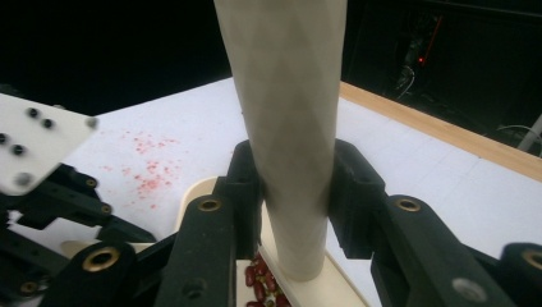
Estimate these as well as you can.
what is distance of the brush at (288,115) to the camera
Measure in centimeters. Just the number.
6.3
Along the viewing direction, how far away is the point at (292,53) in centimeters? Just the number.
5.3
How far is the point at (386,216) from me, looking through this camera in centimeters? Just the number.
6.9
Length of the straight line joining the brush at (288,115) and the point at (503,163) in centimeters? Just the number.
41.7
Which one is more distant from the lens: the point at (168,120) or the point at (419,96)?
point at (419,96)
